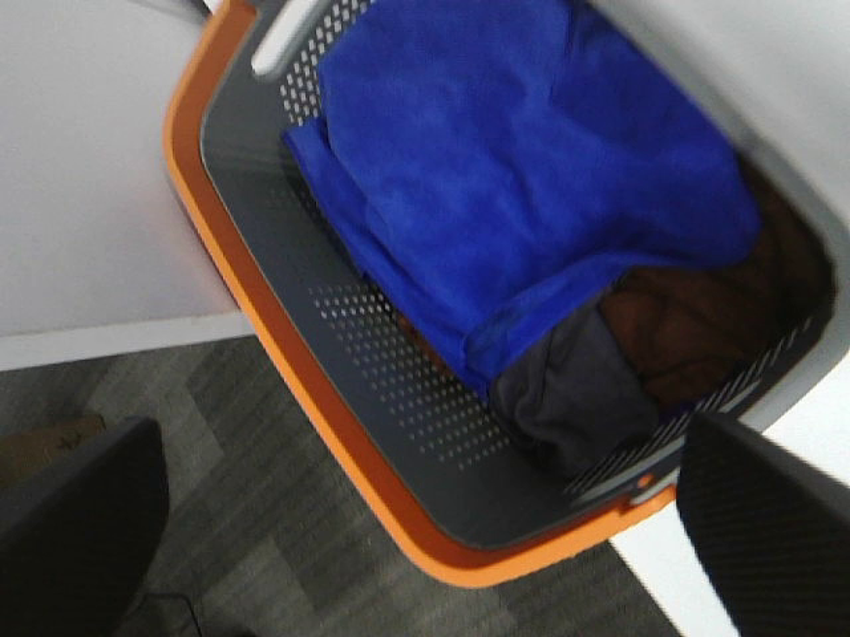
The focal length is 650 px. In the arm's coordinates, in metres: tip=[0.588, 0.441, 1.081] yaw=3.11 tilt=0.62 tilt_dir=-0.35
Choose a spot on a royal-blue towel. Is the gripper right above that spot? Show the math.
Royal-blue towel: pixel (517, 174)
Where the gripper would land: (720, 270)
Offset right in the image ≈ -0.115 m
Offset up in the image ≈ 0.052 m
Image right, in the arm's axes = (cos(yaw), sin(yaw)) = (cos(3.11), sin(3.11)) = (-1.000, 0.032)
Image up, in the arm's axes = (-sin(yaw), cos(yaw)) = (-0.032, -1.000)
Move = offset right × image right + offset up × image up = -0.115 × (-1.000, 0.032) + 0.052 × (-0.032, -1.000) = (0.113, -0.056) m
New position = tip + move = (0.588, 0.441) + (0.113, -0.056) = (0.701, 0.385) m
Distance to move = √(0.113² + (-0.056)²) = 0.126 m
Lined up (within 0.02 m)? 0.126 ≥ 0.02, so no
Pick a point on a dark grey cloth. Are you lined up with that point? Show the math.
Dark grey cloth: pixel (571, 400)
Where the gripper would land: (720, 270)
Offset right in the image ≈ -0.068 m
Offset up in the image ≈ -0.082 m
Image right, in the arm's axes = (cos(yaw), sin(yaw)) = (cos(3.11), sin(3.11)) = (-1.000, 0.032)
Image up, in the arm's axes = (-sin(yaw), cos(yaw)) = (-0.032, -1.000)
Move = offset right × image right + offset up × image up = -0.068 × (-1.000, 0.032) + (-0.082) × (-0.032, -1.000) = (0.071, 0.080) m
New position = tip + move = (0.588, 0.441) + (0.071, 0.080) = (0.659, 0.521) m
Distance to move = √(0.071² + 0.080²) = 0.107 m
Lined up (within 0.02 m)? 0.107 ≥ 0.02, so no
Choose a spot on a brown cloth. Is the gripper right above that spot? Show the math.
Brown cloth: pixel (704, 317)
Where the gripper would land: (720, 270)
Offset right in the image ≈ -0.004 m
Offset up in the image ≈ -0.026 m
Image right, in the arm's axes = (cos(yaw), sin(yaw)) = (cos(3.11), sin(3.11)) = (-1.000, 0.032)
Image up, in the arm's axes = (-sin(yaw), cos(yaw)) = (-0.032, -1.000)
Move = offset right × image right + offset up × image up = -0.004 × (-1.000, 0.032) + (-0.026) × (-0.032, -1.000) = (0.005, 0.026) m
New position = tip + move = (0.588, 0.441) + (0.005, 0.026) = (0.593, 0.467) m
Distance to move = √(0.005² + 0.026²) = 0.026 m
Lined up (within 0.02 m)? 0.026 ≥ 0.02, so no
